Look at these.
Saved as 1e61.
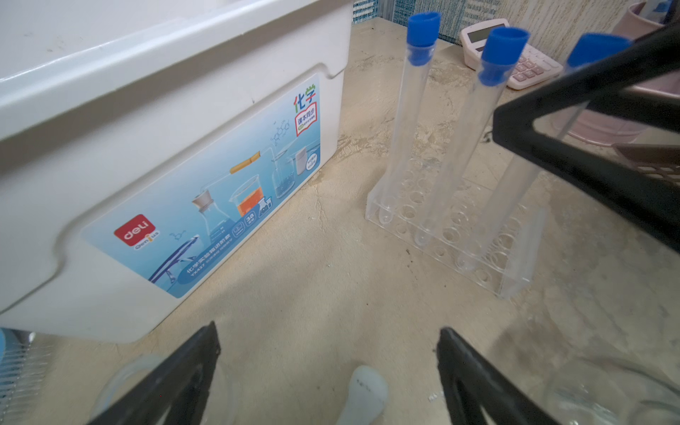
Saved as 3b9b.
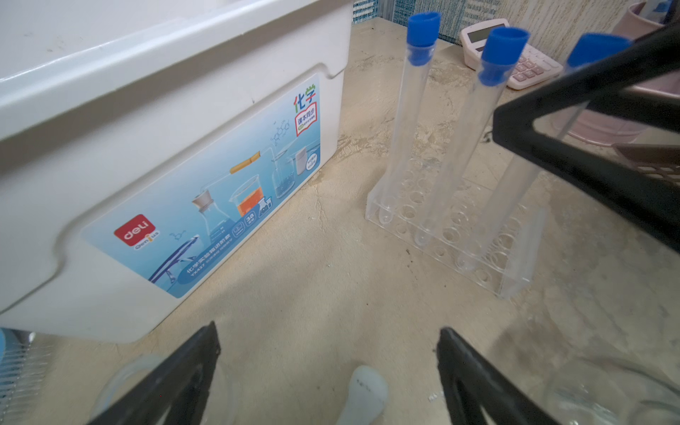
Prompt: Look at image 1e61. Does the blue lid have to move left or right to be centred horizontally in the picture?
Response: left

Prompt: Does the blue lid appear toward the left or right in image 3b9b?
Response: right

